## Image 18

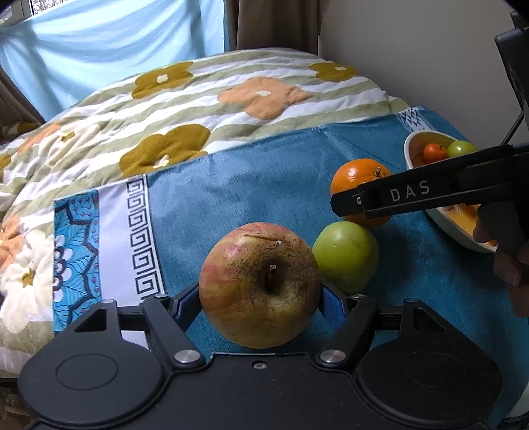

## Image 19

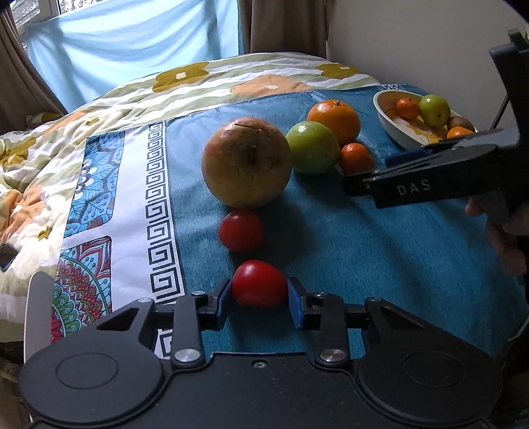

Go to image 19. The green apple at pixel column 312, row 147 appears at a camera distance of 205 mm.
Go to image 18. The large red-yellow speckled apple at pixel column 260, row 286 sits 115 mm from the camera.
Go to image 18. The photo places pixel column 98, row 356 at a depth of 52 mm.
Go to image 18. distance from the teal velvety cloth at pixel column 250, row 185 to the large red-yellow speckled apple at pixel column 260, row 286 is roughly 157 mm
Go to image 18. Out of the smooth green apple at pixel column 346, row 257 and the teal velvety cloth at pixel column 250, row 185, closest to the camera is the smooth green apple.
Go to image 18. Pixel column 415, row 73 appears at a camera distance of 721 mm.
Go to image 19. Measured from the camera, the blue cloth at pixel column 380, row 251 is 181 mm away.
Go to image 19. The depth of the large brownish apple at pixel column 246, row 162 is 171 mm.
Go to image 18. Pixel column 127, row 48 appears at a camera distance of 922 mm.
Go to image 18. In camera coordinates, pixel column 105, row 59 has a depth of 902 mm.
